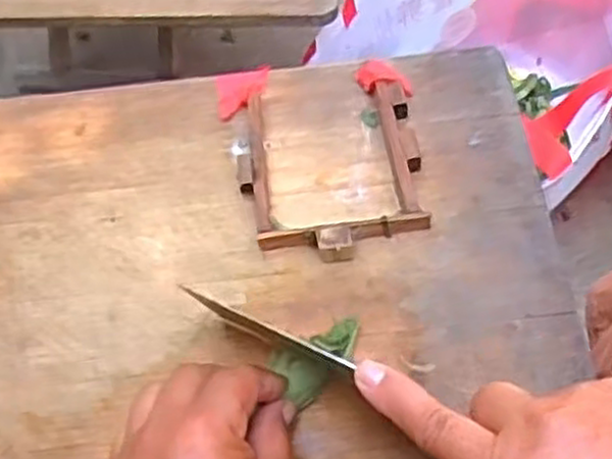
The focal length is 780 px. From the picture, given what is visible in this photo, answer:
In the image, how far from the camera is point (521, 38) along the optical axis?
1.097 meters

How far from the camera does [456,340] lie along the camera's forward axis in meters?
0.460

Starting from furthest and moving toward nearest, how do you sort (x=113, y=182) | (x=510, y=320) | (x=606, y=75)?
(x=606, y=75)
(x=113, y=182)
(x=510, y=320)

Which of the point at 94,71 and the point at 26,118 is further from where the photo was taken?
the point at 94,71

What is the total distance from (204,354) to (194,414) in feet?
0.358

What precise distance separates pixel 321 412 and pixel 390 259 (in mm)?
107

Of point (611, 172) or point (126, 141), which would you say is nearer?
point (126, 141)

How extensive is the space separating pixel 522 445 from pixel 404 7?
734 mm

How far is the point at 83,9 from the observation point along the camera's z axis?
0.802 meters

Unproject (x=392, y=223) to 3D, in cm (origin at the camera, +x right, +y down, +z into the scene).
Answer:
(5.5, -0.4, 49.9)

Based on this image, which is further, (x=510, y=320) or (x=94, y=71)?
(x=94, y=71)

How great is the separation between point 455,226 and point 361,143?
90 millimetres

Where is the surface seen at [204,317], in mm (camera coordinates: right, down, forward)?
(-63, 55, 483)

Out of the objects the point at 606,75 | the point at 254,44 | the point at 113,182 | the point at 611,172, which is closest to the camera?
the point at 113,182

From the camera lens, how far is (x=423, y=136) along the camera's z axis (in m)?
0.538

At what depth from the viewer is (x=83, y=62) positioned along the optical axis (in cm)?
109.0

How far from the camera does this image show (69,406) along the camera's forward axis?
46.0 cm

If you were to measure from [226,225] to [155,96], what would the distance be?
0.122 meters

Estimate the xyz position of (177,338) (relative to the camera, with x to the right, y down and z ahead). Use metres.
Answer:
(-0.078, 0.066, 0.476)

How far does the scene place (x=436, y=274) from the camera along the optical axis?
487 mm

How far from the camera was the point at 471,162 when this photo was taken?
20.73 inches

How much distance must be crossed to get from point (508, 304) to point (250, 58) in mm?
739

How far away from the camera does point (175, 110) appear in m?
0.560
